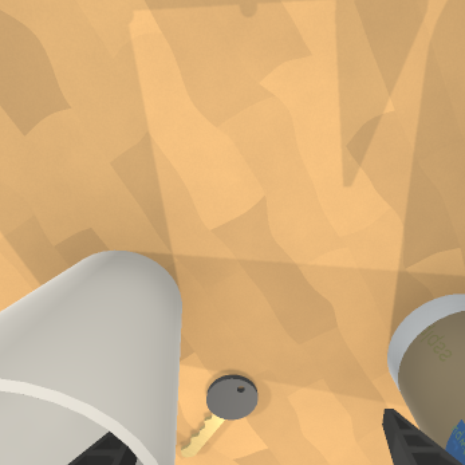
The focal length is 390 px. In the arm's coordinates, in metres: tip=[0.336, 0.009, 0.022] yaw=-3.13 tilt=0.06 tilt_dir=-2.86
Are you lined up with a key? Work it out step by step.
Key: at (224, 408)
Going straight down, the gripper lands at: (258, 324)
Offset right in the picture ~ -0.018 m
Offset up in the picture ~ -0.047 m
Picture right, in the arm's axes = (cos(yaw), sin(yaw)) = (cos(-3.13), sin(-3.13)) = (-1.000, -0.012)
Picture up, in the arm's axes = (-sin(yaw), cos(yaw)) = (0.012, -1.000)
Move = offset right * picture right + offset up * picture up = -0.018 * (-1.000, -0.012) + (-0.047) * (0.012, -1.000) = (0.017, 0.047) m
New position = tip + move = (0.336, 0.009) + (0.017, 0.047) = (0.353, 0.056) m
Length of the move = sqrt(0.017**2 + 0.047**2) = 0.050 m
Lined up (within 0.02 m)? 0.050 >= 0.02, so no
